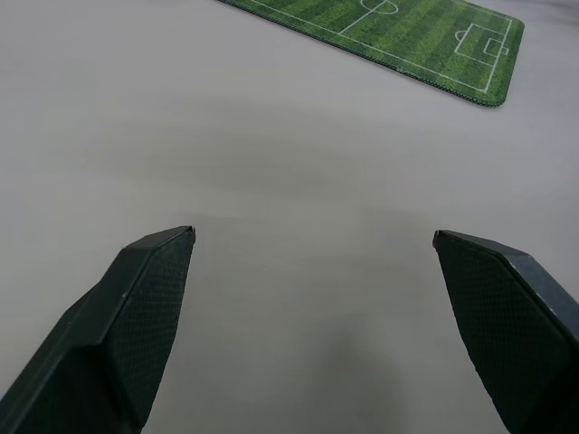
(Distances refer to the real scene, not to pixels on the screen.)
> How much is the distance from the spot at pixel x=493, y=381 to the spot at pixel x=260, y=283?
Around 2.5 in.
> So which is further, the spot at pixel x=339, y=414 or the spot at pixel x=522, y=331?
The spot at pixel x=339, y=414.
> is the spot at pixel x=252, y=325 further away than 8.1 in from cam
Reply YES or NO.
NO.
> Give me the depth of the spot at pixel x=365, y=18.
Around 10.7 in.
